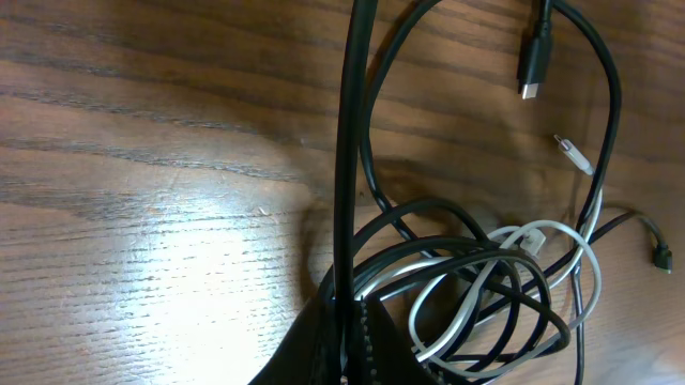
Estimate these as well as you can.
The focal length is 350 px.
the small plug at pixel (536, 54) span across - 1.3cm.
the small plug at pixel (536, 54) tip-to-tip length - 3.3cm.
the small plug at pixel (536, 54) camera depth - 15.3cm.
